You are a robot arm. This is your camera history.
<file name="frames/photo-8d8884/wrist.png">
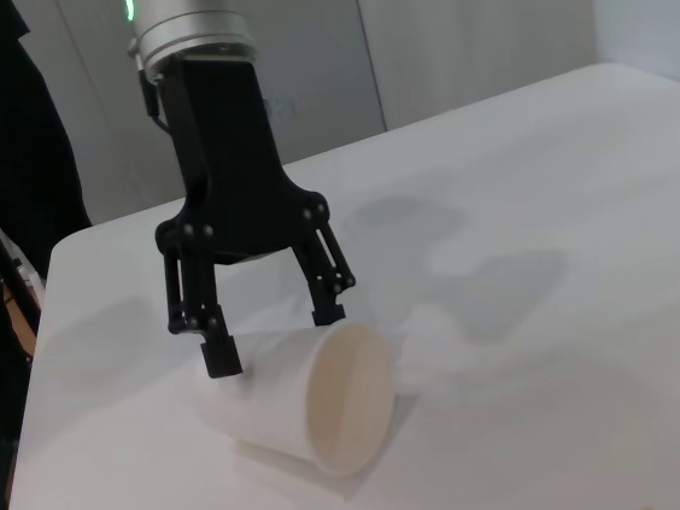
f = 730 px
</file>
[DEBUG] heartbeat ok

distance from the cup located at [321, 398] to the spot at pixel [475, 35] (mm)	1102
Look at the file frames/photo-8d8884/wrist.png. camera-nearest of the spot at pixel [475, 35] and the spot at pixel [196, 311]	spot at pixel [196, 311]
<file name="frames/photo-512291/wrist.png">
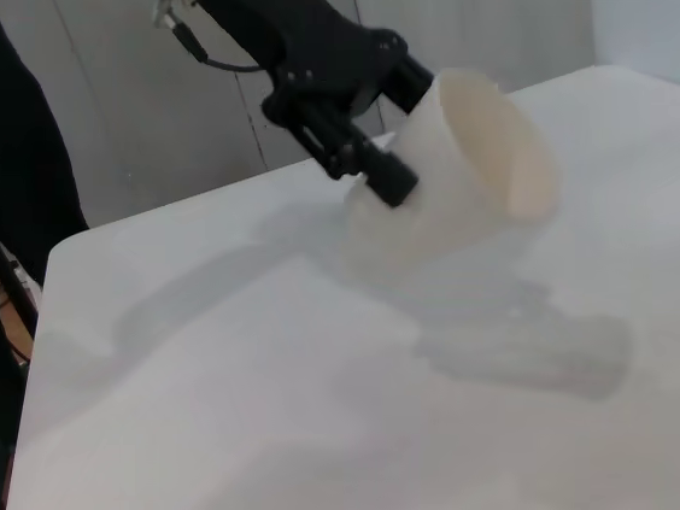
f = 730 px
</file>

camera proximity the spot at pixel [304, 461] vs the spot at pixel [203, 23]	spot at pixel [304, 461]
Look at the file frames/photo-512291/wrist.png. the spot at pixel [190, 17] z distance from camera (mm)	1741
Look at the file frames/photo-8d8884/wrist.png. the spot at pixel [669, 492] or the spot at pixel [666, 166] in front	spot at pixel [669, 492]
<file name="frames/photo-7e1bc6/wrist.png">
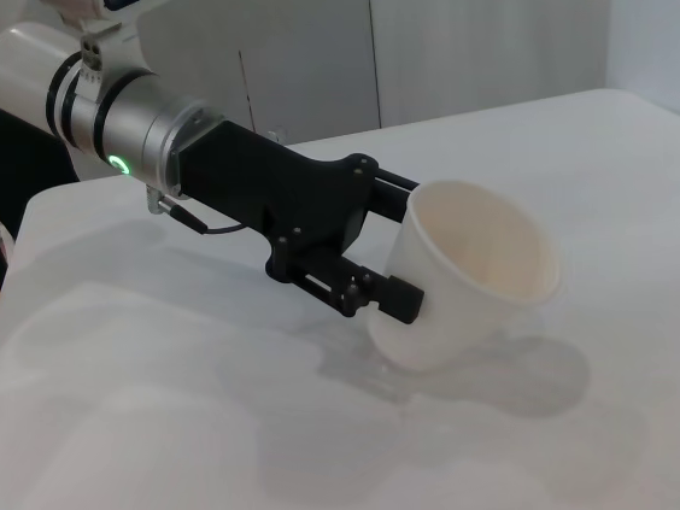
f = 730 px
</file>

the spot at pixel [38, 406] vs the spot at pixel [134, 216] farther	spot at pixel [134, 216]
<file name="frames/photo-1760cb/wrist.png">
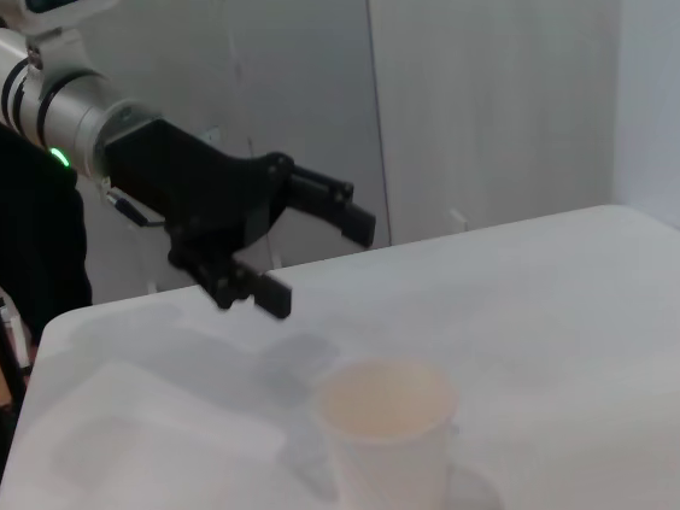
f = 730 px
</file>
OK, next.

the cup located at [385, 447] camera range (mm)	342
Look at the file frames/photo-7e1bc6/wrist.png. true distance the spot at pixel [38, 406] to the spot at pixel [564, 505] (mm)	277
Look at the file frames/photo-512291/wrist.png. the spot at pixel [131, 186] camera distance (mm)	1905
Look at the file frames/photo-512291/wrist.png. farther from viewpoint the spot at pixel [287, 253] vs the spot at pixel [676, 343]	spot at pixel [287, 253]
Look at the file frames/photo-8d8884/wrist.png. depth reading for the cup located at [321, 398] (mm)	349
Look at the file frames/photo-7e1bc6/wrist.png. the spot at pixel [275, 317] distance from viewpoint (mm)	461
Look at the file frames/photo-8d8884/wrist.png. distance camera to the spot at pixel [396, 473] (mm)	352
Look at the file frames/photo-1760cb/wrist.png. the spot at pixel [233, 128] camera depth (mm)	1822
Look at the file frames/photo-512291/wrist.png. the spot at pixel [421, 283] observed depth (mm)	496
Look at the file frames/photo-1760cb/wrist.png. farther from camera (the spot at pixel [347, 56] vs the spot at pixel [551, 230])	spot at pixel [347, 56]
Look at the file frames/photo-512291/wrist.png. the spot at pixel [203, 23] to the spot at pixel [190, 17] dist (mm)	32
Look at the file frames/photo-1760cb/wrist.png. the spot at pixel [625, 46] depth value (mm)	740
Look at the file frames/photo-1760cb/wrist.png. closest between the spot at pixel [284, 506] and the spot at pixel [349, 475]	spot at pixel [349, 475]
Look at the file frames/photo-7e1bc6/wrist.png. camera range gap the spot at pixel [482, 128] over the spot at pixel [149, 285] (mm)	217
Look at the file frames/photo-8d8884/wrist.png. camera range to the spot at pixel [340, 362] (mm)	360
